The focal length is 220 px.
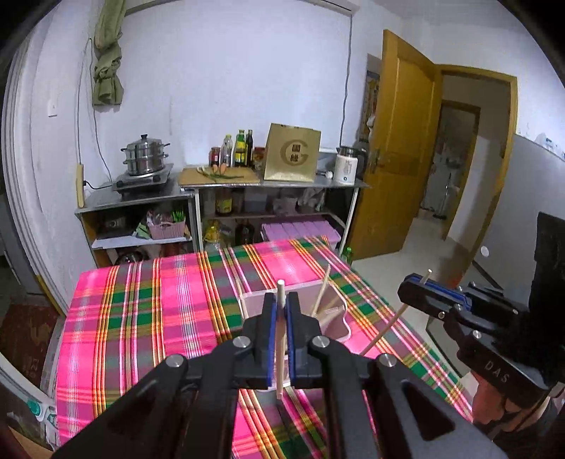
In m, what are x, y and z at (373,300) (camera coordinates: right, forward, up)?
(0.231, 0.489, -0.144)

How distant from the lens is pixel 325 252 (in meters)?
0.66

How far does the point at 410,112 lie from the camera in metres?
1.22

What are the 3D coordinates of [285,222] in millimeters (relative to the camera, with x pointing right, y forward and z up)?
(45, 1620, 146)

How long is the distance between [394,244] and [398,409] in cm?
224.9

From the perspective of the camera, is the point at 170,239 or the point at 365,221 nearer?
the point at 170,239

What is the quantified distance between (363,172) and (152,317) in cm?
140.4

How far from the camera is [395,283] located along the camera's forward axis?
1.62 meters

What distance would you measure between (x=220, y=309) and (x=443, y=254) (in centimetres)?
276.7

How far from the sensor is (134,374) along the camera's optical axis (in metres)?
0.27

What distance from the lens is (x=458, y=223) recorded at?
7.409ft

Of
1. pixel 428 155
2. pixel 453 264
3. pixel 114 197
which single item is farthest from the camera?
pixel 453 264

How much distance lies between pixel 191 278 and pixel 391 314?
494 millimetres

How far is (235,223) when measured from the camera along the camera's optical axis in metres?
1.63

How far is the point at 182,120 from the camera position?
3.888 ft

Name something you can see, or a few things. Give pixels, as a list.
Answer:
- chopstick (281, 339)

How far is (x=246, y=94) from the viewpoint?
1.22m

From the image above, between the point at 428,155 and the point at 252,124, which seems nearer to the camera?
the point at 252,124
